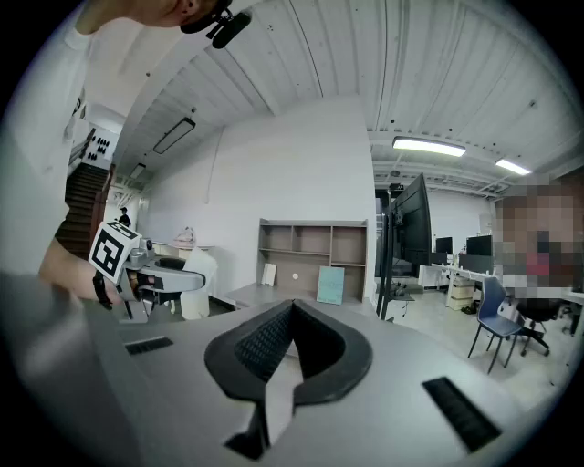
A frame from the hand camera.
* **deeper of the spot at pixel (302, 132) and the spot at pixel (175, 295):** spot at pixel (302, 132)
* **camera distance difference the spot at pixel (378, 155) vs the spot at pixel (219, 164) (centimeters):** 60
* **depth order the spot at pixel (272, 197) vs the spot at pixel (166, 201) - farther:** spot at pixel (166, 201)
